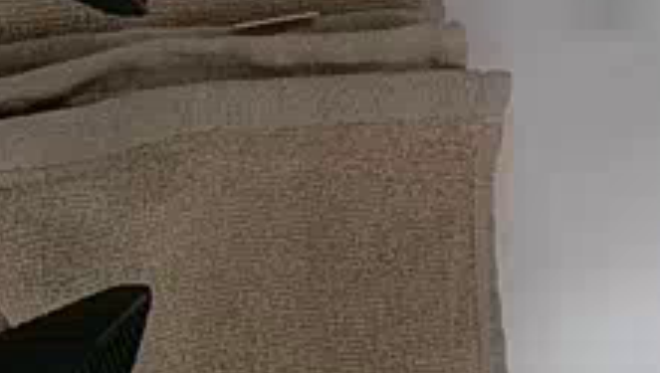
How far does the camera sit from the surface at (583, 323)? 11.4 in
Need depth of the surface at (380, 314) from the camera. 9.2 in
Estimate depth: the surface at (353, 338). 9.2 in
camera to the surface at (267, 64) distance pls 8.5 in
How far back from the lens is the surface at (288, 108)? 8.4 in
